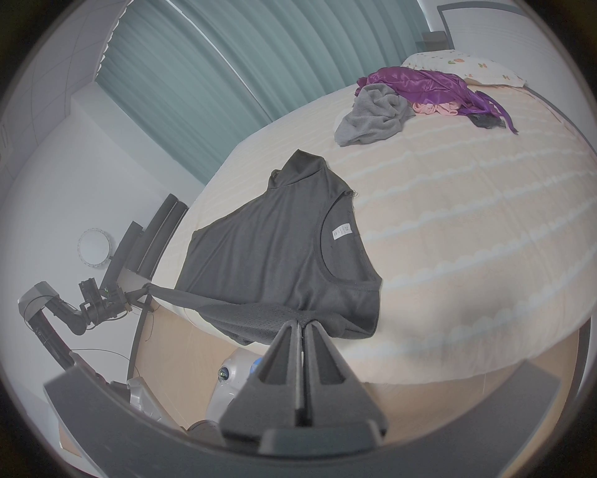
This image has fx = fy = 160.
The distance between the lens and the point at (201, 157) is 191 centimetres.
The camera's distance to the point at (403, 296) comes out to 17 centimetres.
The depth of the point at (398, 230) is 21 centimetres.
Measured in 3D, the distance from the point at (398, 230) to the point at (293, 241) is 18 centimetres.
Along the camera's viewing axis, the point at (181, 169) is 202 centimetres out.
